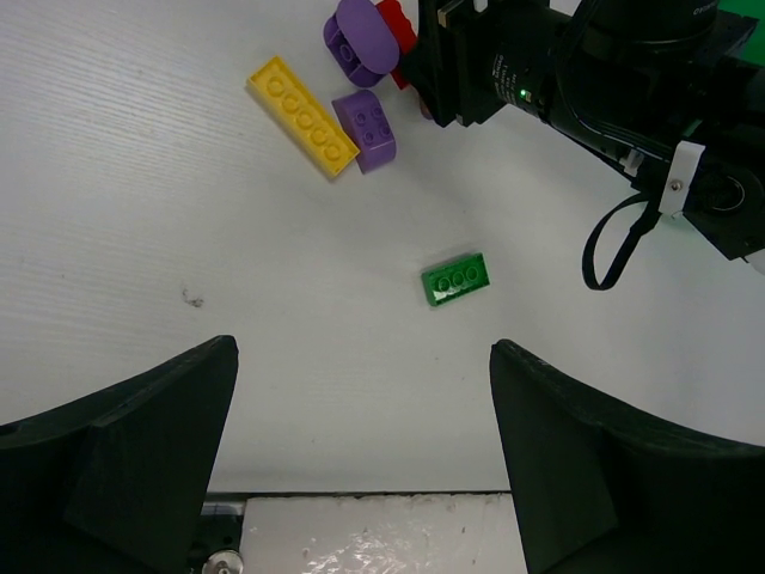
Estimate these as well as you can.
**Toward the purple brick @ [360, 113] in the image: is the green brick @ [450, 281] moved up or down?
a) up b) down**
a

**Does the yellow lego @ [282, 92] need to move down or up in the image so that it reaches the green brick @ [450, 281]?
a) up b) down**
b

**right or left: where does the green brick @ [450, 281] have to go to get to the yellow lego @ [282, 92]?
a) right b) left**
b

